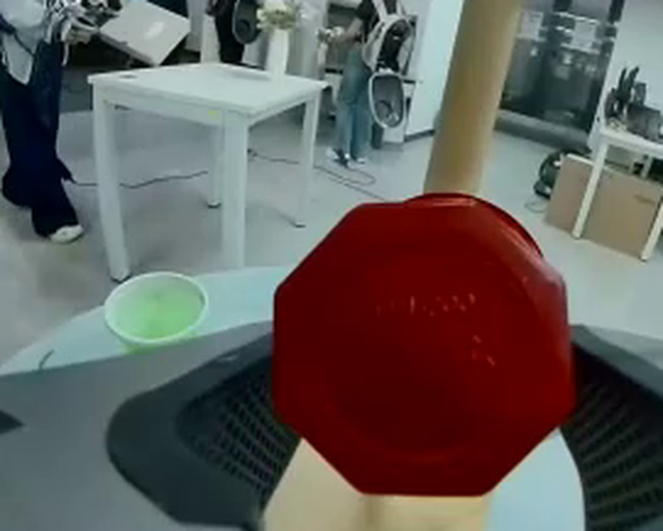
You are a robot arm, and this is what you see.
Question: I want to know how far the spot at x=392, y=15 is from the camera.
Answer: 2.316 m

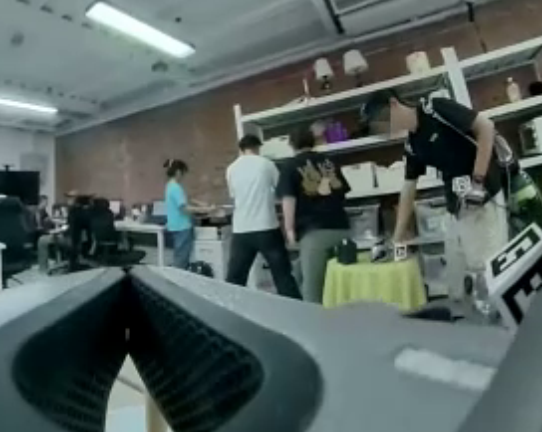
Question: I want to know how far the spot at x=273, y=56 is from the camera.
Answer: 3.416 m

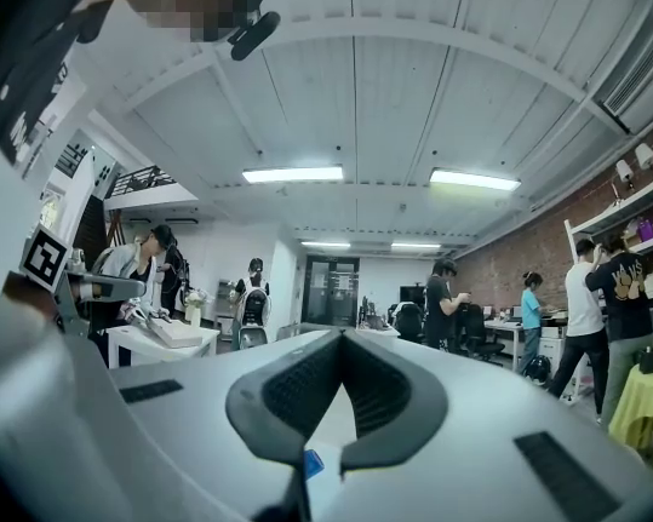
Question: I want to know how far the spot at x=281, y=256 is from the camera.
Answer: 4.376 m

